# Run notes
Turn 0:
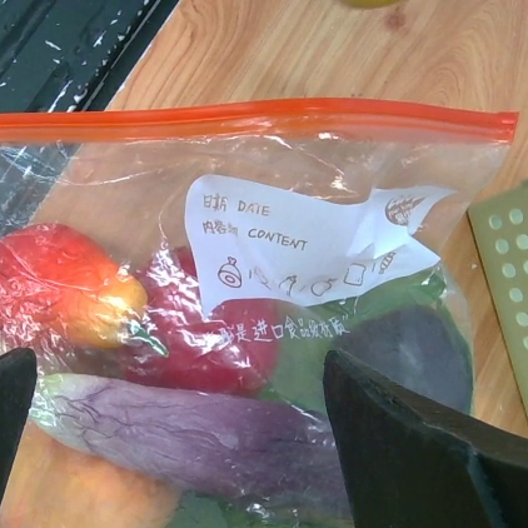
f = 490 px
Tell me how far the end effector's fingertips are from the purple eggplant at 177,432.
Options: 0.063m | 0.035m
0.035m
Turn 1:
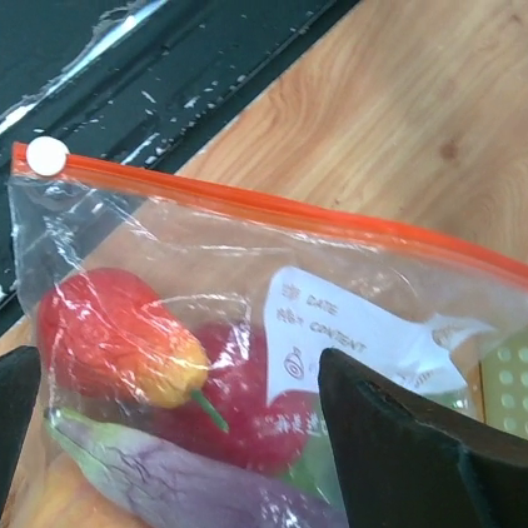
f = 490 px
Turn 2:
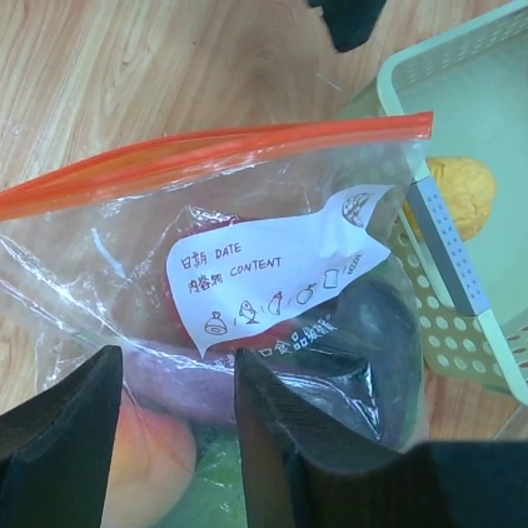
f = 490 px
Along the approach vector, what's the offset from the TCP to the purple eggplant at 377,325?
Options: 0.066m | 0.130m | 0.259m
0.066m
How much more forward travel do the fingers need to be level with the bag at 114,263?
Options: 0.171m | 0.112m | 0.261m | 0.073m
0.073m
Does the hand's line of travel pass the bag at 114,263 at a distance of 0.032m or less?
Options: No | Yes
No
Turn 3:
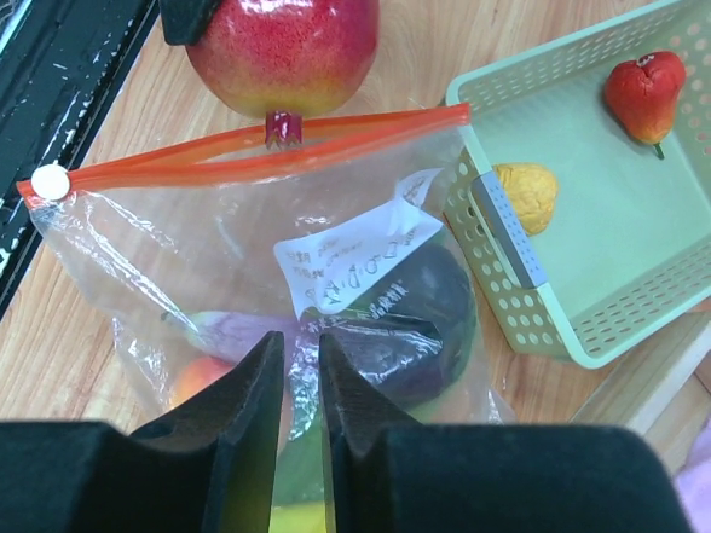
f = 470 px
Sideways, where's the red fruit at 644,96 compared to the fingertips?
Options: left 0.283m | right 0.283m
right 0.283m
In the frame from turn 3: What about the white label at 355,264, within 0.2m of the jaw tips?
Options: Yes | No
Yes
